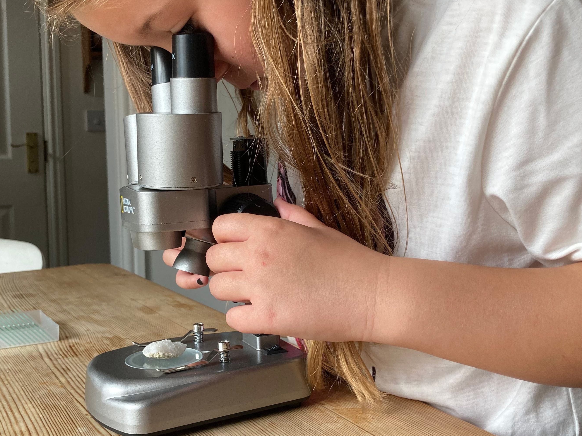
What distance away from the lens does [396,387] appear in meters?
0.60

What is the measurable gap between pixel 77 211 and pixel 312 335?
129 inches

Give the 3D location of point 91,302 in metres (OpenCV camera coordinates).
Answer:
(-0.31, 0.13, 0.97)

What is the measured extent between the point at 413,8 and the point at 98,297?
2.22 ft

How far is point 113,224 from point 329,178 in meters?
2.52

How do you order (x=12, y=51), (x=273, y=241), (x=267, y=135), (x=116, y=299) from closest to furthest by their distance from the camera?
1. (x=273, y=241)
2. (x=267, y=135)
3. (x=116, y=299)
4. (x=12, y=51)

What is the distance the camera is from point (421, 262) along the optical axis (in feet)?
1.64

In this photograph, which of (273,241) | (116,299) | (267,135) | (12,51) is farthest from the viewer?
(12,51)

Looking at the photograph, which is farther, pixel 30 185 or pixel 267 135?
pixel 30 185

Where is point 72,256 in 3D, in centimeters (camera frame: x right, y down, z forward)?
(-126, 22, 355)

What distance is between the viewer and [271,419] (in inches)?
21.4

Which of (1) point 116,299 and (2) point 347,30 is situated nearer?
(2) point 347,30

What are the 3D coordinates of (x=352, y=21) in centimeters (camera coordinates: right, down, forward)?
(5, -17, 55)

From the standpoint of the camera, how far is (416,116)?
22.7 inches

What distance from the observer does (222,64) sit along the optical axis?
656 millimetres

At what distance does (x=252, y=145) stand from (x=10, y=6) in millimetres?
3099

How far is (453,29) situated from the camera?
0.55 metres

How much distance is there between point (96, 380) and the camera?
0.52 metres

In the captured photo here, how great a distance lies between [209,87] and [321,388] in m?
0.30

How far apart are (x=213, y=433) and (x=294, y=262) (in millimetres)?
158

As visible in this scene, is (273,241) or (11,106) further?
(11,106)

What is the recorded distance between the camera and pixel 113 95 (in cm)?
265

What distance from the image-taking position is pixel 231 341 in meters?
0.61
